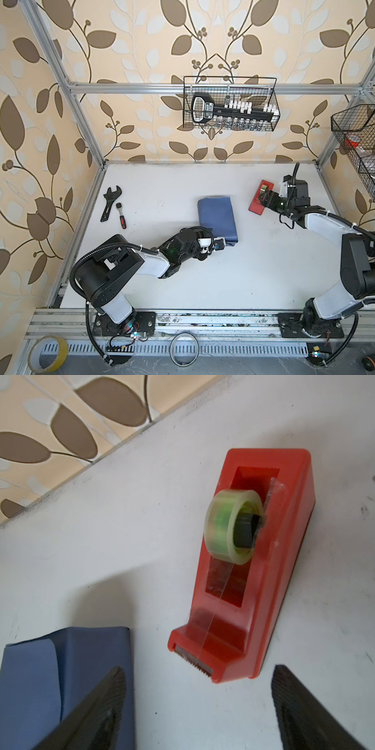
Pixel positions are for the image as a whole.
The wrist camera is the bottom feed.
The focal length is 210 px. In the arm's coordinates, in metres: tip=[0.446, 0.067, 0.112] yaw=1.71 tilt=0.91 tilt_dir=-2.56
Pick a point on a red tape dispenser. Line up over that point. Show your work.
Red tape dispenser: at (281, 556)
Spot straight below the gripper: (224, 667)
Error right in the image ≈ 0.037 m
Error up in the image ≈ 0.062 m
Image right, in the arm's axes = (cos(yaw), sin(yaw)) = (cos(1.71), sin(1.71)) = (-0.139, 0.990)
Image up, in the arm's axes = (-sin(yaw), cos(yaw)) = (-0.990, -0.139)
Move = error right * image right + error up * image up = 0.037 * (-0.139, 0.990) + 0.062 * (-0.990, -0.139) = (-0.067, 0.028) m
Target = tip + move = (0.446, 0.067) + (-0.067, 0.028) = (0.379, 0.095) m
Distance to move = sqrt((-0.067)^2 + 0.028^2) = 0.073 m
Lined up before the move (within 0.02 m)? 0.073 >= 0.02, so no
